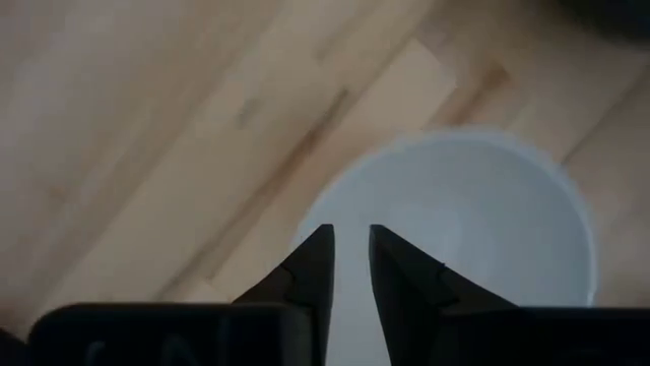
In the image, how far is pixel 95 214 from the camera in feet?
0.68

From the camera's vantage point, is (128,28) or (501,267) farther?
(501,267)

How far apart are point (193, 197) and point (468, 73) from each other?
0.637 feet

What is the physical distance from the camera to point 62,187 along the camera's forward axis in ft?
0.66

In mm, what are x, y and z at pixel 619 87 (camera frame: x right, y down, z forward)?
(198, -67, 221)

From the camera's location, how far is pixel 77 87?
0.632ft

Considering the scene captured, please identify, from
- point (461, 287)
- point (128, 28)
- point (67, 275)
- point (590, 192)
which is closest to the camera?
point (461, 287)

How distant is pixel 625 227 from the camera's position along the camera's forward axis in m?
0.24

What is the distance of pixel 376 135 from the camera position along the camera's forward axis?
8.40 inches

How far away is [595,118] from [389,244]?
22.5cm

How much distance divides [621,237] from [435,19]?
0.21 m

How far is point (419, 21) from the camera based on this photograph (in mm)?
203

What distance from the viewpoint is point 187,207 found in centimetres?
21.1

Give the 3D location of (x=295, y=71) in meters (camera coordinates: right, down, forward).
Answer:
(-0.020, -0.070, 0.202)

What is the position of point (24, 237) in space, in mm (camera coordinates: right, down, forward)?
(-189, 32, 204)

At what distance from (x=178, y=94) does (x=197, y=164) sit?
0.04m

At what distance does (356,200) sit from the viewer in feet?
0.71

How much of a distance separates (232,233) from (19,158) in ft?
0.44

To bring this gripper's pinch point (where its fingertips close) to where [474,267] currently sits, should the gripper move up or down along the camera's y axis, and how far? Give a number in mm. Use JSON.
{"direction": "down", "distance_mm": 38}

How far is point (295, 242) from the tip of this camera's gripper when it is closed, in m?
0.12

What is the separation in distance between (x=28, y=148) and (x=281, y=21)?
17.0 cm

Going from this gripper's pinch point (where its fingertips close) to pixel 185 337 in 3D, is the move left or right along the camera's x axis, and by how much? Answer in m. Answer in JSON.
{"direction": "left", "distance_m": 0.025}

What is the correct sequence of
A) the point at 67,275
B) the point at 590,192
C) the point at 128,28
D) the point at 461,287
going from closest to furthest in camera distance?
1. the point at 461,287
2. the point at 128,28
3. the point at 67,275
4. the point at 590,192

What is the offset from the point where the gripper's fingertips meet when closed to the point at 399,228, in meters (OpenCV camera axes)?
(0.039, 0.010, 0.115)

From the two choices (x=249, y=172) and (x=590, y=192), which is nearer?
(x=249, y=172)

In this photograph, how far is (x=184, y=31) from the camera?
0.19 metres
